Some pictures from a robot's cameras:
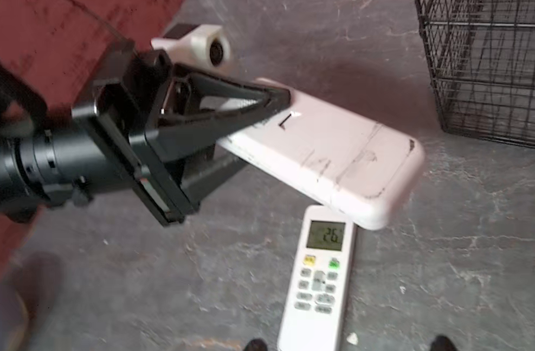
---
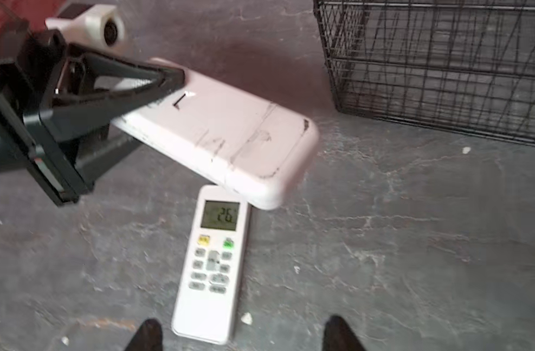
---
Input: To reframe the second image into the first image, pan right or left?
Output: left
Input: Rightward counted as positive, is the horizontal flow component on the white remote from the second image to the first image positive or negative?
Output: positive
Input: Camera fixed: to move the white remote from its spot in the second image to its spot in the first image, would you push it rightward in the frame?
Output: yes
